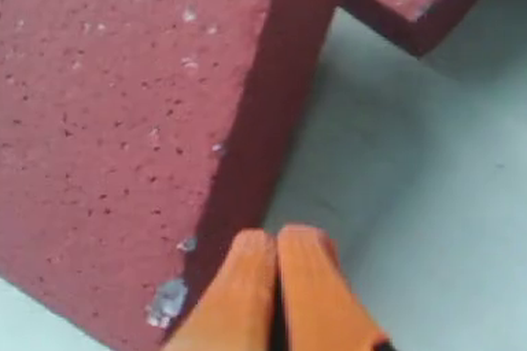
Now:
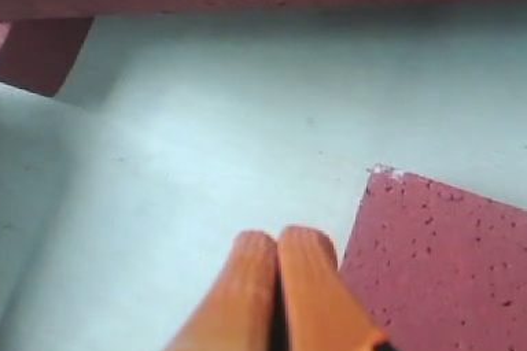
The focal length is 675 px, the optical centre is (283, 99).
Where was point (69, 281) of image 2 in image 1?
[395, 299]
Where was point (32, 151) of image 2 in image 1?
[376, 118]
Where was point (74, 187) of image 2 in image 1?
[426, 181]
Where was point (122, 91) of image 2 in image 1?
[521, 77]
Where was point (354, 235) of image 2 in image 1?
out of view
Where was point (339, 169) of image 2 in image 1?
out of view
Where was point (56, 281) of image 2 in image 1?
[378, 294]
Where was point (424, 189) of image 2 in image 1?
out of view
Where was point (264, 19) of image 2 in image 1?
out of view
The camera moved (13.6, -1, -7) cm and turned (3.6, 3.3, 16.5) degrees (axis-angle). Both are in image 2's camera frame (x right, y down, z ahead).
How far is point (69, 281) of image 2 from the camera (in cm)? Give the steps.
Match in image 1: (395, 299)
Lens distortion: small
With the camera's turn undone = (395, 299) rotated by (-3.6, -3.3, -16.5) degrees = (416, 308)
Parallax in x = 416 - 69 = 347 px
Pixels from centre = 416 - 283 = 133 px
Depth = (focal length * move right - pixels from centre * move ahead) / parallax = (675 * 13.6 - 133 * (-7)) / 347 = (9180 - (-931)) / 347 = 10111 / 347 = 29.1 cm
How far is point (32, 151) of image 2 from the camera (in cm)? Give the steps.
Match in image 1: (376, 118)
Lens distortion: small
With the camera's turn undone = (376, 118) rotated by (-3.6, -3.3, -16.5) degrees = (345, 138)
Parallax in x = 345 - 32 = 313 px
Pixels from centre = 345 - 283 = 62 px
Depth = (focal length * move right - pixels from centre * move ahead) / parallax = (675 * 13.6 - 62 * (-7)) / 313 = (9180 - (-434)) / 313 = 9614 / 313 = 30.7 cm
